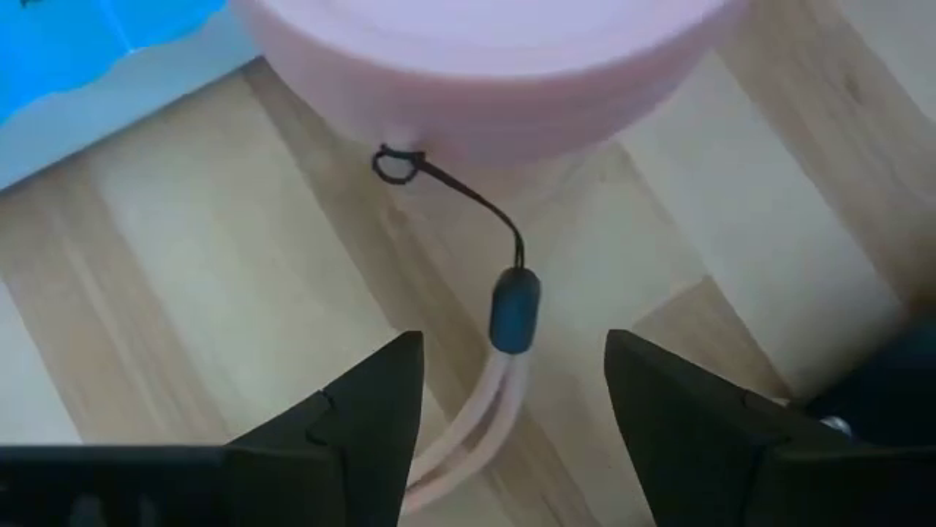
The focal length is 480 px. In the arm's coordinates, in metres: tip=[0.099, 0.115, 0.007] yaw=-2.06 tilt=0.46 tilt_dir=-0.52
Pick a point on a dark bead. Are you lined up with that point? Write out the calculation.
Dark bead: at (512, 311)
Going straight down, the gripper lands at: (505, 341)
Gap right in the image ~ 0.001 m
Gap up in the image ~ 0.009 m
Image right, in the arm's axes = (cos(yaw), sin(yaw)) = (cos(-2.06), sin(-2.06)) = (-0.470, -0.883)
Image up, in the arm's axes = (-sin(yaw), cos(yaw)) = (0.883, -0.470)
Move = gap right * image right + gap up * image up = 0.001 * (-0.470, -0.883) + 0.009 * (0.883, -0.470) = (0.007, -0.005) m
Goal = tip + move = (0.099, 0.115) + (0.007, -0.005) = (0.106, 0.110) m
Distance to move = sqrt(0.007**2 + (-0.005)**2) = 0.009 m
Lined up (within 0.02 m)? 0.009 < 0.02, so yes
